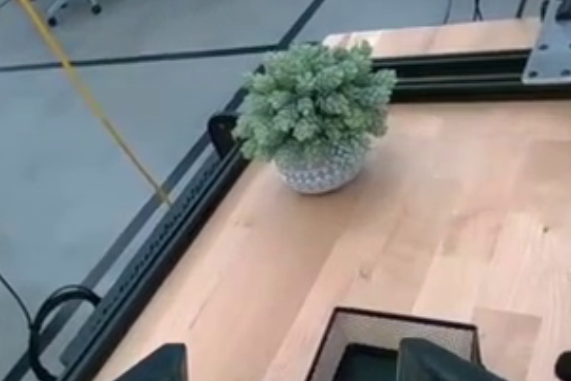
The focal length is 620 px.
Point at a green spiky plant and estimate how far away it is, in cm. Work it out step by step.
Position in the image: (315, 103)
Endpoints: (245, 103), (386, 103)
Span in the image = 386 − 245 = 141 px
Actual span ≈ 13.3 cm
Depth = focal length × actual span / span in the image = 620 × 13.3 / 141 = 58.5 cm
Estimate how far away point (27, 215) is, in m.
2.645
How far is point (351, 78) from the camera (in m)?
0.565
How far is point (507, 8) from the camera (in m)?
2.484
